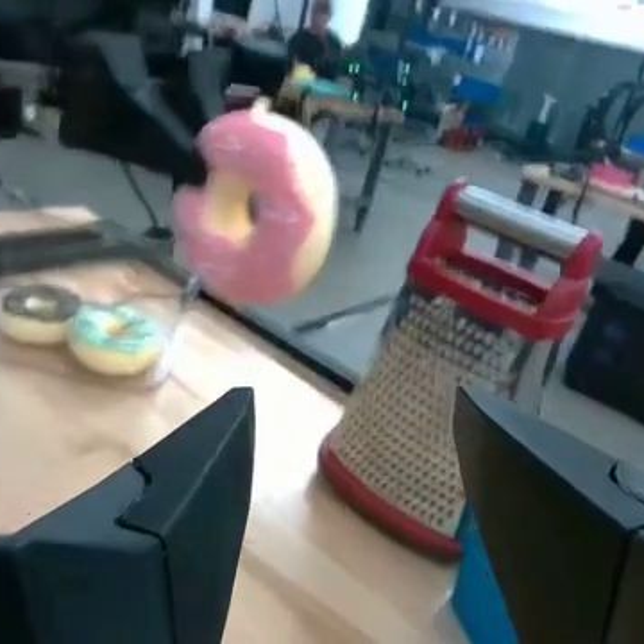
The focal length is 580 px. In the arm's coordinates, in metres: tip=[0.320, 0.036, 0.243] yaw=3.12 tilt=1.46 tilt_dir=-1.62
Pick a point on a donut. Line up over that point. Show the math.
Donut: pixel (260, 203)
Spot straight below the gripper: below the picture
Gap right in the picture ≈ -0.033 m
Gap up in the picture ≈ 0.148 m
Picture right, in the arm's axes = (cos(yaw), sin(yaw)) = (cos(3.12), sin(3.12)) = (-1.000, 0.022)
Picture up, in the arm's axes = (-sin(yaw), cos(yaw)) = (-0.022, -1.000)
Move = gap right * picture right + gap up * picture up = -0.033 * (-1.000, 0.022) + 0.148 * (-0.022, -1.000) = (0.030, -0.149) m
New position = tip + move = (0.320, 0.036) + (0.030, -0.149) = (0.350, -0.113) m
Distance to move = sqrt(0.030^2 + (-0.149)^2) = 0.152 m
Lined up already (within 0.02 m)? 0.152 >= 0.02, so no
